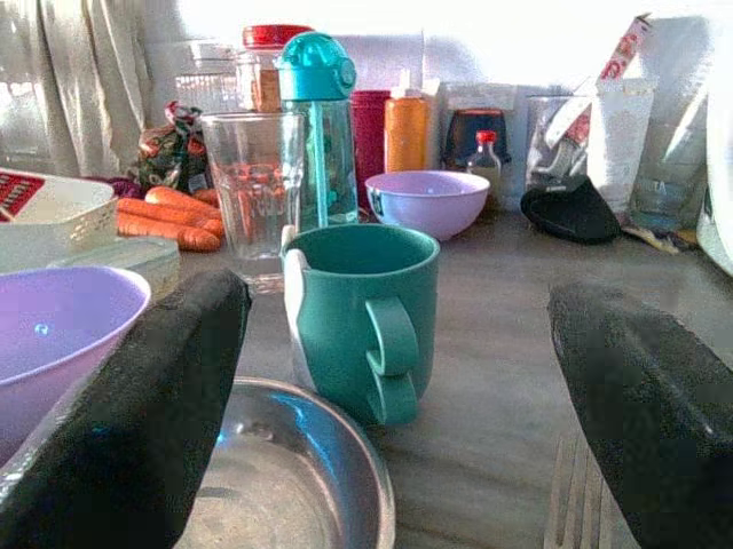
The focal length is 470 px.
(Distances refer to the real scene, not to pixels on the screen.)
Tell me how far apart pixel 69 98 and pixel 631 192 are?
977mm

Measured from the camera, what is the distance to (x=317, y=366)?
0.222 metres

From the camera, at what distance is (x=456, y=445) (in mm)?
226

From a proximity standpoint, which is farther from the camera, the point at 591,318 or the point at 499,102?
the point at 499,102

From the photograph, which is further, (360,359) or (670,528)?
(360,359)

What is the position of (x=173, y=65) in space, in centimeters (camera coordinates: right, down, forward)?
(-35.1, -36.5, 83.6)

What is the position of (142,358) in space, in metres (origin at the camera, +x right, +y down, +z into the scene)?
(-0.031, 0.012, 0.064)

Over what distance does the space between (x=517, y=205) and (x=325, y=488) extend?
510 mm

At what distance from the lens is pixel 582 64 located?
0.573m

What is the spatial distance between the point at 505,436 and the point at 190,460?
0.196 meters

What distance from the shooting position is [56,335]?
0.270 m

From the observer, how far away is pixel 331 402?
225 mm

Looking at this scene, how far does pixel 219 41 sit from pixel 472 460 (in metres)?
0.760

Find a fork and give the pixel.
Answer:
[580,491]

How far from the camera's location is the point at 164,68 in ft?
2.778

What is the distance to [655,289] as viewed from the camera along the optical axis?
39.2 cm

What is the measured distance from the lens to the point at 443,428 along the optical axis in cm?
23.8

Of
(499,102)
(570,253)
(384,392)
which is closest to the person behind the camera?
(384,392)
